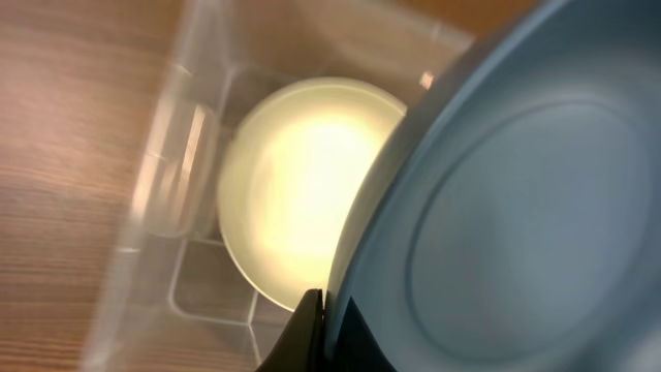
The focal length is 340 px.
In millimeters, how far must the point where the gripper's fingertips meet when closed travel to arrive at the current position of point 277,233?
206

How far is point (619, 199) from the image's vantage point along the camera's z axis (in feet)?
0.435

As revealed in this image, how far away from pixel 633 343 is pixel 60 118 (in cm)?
40.9

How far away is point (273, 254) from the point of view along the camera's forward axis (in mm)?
289

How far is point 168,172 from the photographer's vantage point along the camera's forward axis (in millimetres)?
299

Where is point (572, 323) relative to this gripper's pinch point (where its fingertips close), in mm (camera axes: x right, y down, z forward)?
(110, 28, 55)

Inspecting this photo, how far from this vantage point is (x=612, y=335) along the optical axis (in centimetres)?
15.4

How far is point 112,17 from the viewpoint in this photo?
0.294m

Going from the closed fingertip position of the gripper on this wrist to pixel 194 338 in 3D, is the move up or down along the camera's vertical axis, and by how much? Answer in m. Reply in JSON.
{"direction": "down", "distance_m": 0.101}

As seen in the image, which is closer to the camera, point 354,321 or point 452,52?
point 354,321

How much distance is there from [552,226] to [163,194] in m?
0.289

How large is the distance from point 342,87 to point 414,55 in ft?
0.456

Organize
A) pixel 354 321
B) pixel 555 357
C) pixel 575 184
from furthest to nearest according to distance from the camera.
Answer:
1. pixel 555 357
2. pixel 575 184
3. pixel 354 321

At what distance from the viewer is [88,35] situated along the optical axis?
288mm

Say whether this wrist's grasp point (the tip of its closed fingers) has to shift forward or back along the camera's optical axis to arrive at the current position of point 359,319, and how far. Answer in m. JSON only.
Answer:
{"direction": "back", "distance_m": 0.022}

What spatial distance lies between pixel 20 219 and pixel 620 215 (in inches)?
15.43

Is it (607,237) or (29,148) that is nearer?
(607,237)

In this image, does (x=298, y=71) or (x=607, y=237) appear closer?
(x=607, y=237)

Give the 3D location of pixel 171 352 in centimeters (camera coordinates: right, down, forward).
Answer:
(-14.0, 14.5, 29.1)

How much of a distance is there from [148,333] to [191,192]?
0.126 metres

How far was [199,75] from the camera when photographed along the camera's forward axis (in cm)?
31.0

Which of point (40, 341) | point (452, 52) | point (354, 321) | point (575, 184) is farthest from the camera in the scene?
point (452, 52)

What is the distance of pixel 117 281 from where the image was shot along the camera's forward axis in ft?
0.929

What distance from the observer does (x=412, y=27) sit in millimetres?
375

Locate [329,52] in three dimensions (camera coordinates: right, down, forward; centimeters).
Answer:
(-0.2, -13.9, 34.6)

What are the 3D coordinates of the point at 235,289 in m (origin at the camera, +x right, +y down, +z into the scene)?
(-0.088, 0.095, 0.308)

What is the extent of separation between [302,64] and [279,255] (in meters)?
0.189
